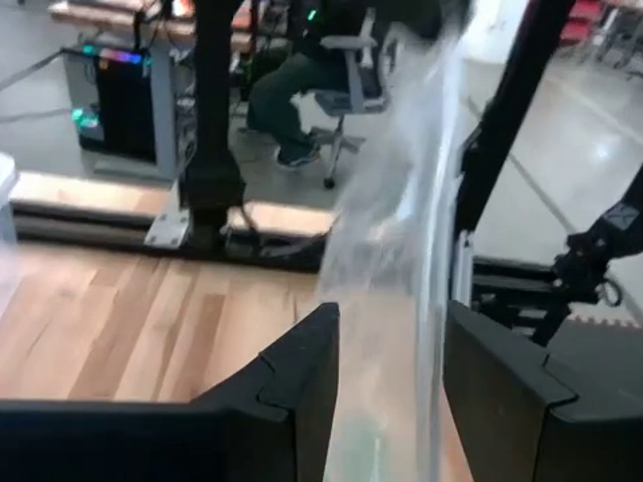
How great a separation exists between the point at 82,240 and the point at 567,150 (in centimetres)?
396.6

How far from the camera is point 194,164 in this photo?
22.06 inches

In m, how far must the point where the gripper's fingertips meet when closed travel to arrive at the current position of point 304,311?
0.50

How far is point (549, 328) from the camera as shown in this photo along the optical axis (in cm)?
72.9

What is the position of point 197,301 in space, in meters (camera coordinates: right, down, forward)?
(-0.165, 0.082, 0.588)

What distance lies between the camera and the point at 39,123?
8.273 feet

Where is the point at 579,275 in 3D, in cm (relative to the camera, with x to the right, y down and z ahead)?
(42.4, 5.6, 68.8)

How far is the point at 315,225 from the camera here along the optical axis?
75.1 centimetres

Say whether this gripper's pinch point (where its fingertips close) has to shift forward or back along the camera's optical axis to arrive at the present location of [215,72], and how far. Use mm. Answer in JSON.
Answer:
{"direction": "forward", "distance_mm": 392}

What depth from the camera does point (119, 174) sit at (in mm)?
2225

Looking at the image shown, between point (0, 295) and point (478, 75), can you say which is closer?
point (0, 295)

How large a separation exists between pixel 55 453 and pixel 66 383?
514 millimetres

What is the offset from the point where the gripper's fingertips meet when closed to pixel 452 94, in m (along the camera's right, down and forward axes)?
(0.021, -0.061, 0.010)

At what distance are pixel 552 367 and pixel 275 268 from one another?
607 millimetres

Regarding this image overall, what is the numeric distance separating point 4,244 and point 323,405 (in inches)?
23.03

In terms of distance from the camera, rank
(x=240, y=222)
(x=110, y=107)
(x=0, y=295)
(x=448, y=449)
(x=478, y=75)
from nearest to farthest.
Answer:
(x=448, y=449) < (x=0, y=295) < (x=240, y=222) < (x=110, y=107) < (x=478, y=75)

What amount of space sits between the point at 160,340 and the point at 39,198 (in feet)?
1.16

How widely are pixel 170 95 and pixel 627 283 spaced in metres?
2.48

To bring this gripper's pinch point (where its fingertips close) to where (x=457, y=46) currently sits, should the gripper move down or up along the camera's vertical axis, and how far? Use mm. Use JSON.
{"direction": "up", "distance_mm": 72}

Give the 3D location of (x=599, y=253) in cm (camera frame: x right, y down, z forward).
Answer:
(43.1, 2.0, 64.7)

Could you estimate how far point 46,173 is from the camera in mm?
2139

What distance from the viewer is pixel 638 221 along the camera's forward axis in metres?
0.59

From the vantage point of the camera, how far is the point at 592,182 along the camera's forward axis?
3.20 meters

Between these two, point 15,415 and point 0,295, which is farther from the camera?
point 0,295

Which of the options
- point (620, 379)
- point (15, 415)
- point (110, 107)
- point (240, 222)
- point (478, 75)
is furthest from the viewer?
point (478, 75)

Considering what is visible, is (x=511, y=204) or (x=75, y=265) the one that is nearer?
(x=75, y=265)

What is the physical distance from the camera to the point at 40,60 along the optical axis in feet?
10.79
